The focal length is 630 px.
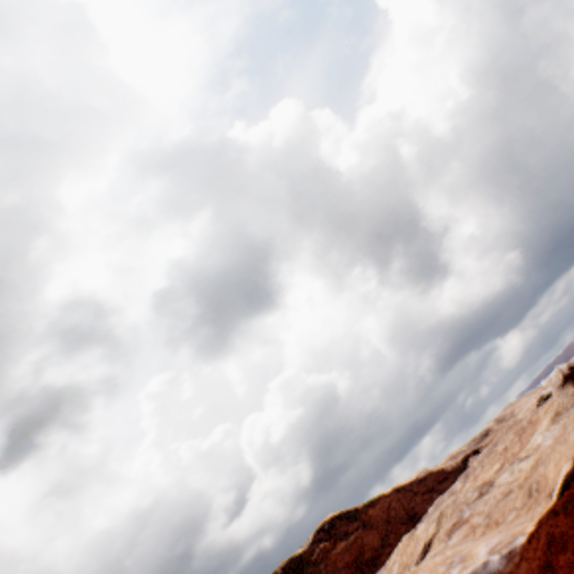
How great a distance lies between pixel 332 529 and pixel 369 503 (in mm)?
4673

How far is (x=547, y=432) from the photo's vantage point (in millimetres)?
35422

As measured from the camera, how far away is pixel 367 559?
65.1 meters

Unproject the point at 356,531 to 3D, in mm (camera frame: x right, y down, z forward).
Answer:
(7762, 25158, 67018)

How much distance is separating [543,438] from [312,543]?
3940 centimetres

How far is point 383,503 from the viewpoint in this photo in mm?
67205

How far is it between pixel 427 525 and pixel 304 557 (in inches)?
1431

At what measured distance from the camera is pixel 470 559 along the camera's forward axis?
23.0m

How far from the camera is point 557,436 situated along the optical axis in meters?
30.9

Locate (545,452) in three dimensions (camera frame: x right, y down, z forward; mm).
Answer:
(13173, 8299, 31011)

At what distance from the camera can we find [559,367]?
45312mm

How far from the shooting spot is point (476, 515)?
1208 inches

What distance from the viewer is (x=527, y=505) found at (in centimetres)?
2794

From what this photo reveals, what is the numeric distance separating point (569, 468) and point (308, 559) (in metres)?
50.2

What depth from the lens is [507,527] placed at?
26200 mm

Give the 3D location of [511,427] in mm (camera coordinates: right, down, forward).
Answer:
(19682, 11997, 53275)
